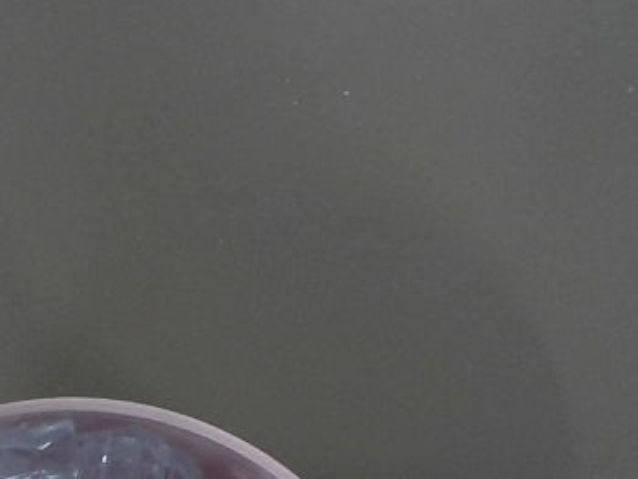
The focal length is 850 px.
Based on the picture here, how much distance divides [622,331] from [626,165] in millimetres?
66

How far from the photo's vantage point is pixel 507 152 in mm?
343

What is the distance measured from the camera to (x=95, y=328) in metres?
0.327

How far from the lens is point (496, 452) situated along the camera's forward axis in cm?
32.8

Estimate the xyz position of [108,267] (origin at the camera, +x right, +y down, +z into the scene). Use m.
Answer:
(-0.083, 0.011, 0.331)

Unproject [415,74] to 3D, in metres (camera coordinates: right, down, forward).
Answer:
(0.039, -0.066, 0.346)

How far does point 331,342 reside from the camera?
1.084ft

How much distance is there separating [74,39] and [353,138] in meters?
0.120

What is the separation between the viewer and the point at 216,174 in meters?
0.337

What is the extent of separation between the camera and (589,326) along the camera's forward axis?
33.5cm

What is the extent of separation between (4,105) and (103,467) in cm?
15.9

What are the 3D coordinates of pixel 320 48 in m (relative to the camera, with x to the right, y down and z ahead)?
(0.001, -0.077, 0.346)

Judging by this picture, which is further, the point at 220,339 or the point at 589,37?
the point at 589,37

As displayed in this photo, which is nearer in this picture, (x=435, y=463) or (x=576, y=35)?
(x=435, y=463)

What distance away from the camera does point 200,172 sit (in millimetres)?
337

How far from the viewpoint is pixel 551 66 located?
34.9 centimetres

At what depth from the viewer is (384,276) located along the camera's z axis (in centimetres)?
33.5

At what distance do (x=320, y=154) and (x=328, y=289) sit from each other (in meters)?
0.054

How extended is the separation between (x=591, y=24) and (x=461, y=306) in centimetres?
12.6

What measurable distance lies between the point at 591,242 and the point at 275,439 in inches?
5.75
